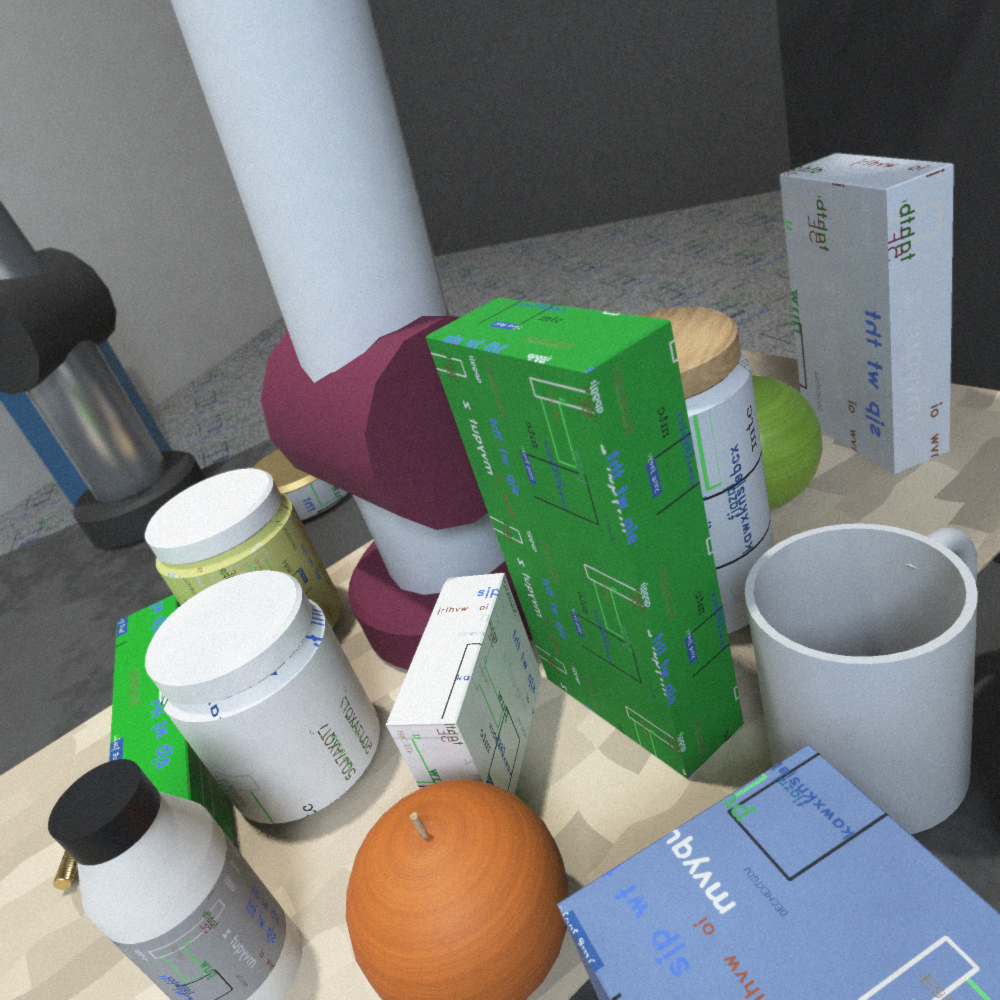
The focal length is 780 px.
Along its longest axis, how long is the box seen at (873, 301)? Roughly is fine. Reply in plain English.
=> around 165 mm
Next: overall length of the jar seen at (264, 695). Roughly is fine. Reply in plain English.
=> Approximately 114 mm.
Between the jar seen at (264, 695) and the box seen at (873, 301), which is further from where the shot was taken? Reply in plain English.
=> It would be the box.
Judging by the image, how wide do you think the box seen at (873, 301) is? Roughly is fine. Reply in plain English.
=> The box seen at (873, 301): about 90 mm.
